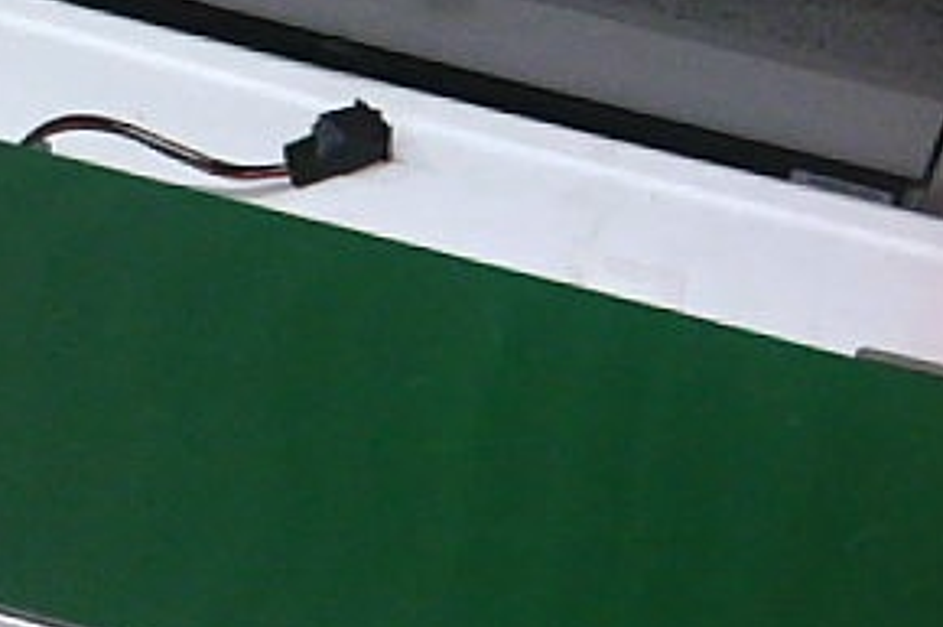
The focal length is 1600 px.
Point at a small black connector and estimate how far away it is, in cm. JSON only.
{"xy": [346, 138], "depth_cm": 56.3}
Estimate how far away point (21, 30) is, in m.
0.600
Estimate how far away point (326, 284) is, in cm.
42.1
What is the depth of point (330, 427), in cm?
38.9
